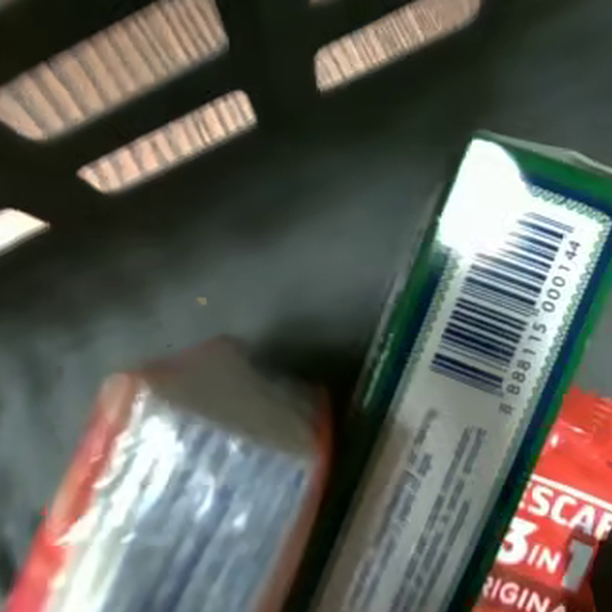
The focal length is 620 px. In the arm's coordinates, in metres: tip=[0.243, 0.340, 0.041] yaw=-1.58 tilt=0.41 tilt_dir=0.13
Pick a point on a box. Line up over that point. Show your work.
Box: pixel (404, 512)
Going straight down, the gripper lands at: (285, 559)
Error right in the picture ≈ 0.017 m
Error up in the picture ≈ 0.012 m
Picture right, in the arm's axes = (cos(yaw), sin(yaw)) = (cos(-1.58), sin(-1.58)) = (-0.009, -1.000)
Picture up, in the arm's axes = (-sin(yaw), cos(yaw)) = (1.000, -0.009)
Move = error right × picture right + error up × picture up = 0.017 × (-0.009, -1.000) + 0.012 × (1.000, -0.009) = (0.012, -0.017) m
Goal = tip + move = (0.243, 0.340) + (0.012, -0.017) = (0.255, 0.323) m
Distance to move = √(0.012² + (-0.017)²) = 0.021 m
Lined up before moving (within 0.02 m)? 0.021 ≥ 0.02, so no
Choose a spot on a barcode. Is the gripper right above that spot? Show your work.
Barcode: pixel (501, 302)
Going straight down, the gripper lands at: (285, 559)
Error right in the picture ≈ 0.029 m
Error up in the picture ≈ 0.039 m
Picture right, in the arm's axes = (cos(yaw), sin(yaw)) = (cos(-1.58), sin(-1.58)) = (-0.009, -1.000)
Picture up, in the arm's axes = (-sin(yaw), cos(yaw)) = (1.000, -0.009)
Move = error right × picture right + error up × picture up = 0.029 × (-0.009, -1.000) + 0.039 × (1.000, -0.009) = (0.039, -0.029) m
Goal = tip + move = (0.243, 0.340) + (0.039, -0.029) = (0.282, 0.311) m
Distance to move = √(0.039² + (-0.029)²) = 0.049 m
Lined up (within 0.02 m)? 0.049 ≥ 0.02, so no
